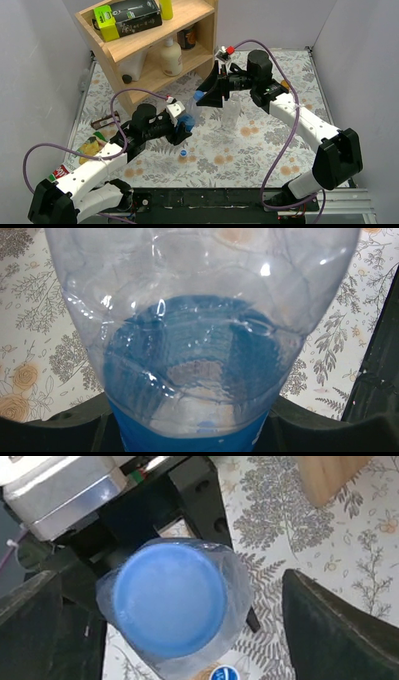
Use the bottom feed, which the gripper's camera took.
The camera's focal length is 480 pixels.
whats the distance gripper tips -> the blue cap seen at (171, 597)
=> 2.1 centimetres
